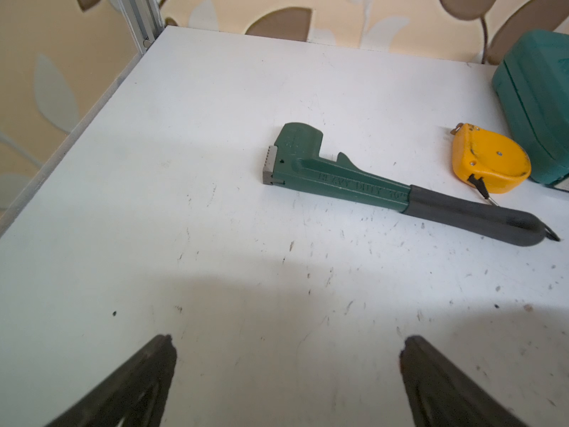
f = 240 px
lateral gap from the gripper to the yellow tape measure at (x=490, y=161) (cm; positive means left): -18
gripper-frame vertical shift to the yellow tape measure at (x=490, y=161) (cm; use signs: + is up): 3
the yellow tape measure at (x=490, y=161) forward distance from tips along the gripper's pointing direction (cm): 14
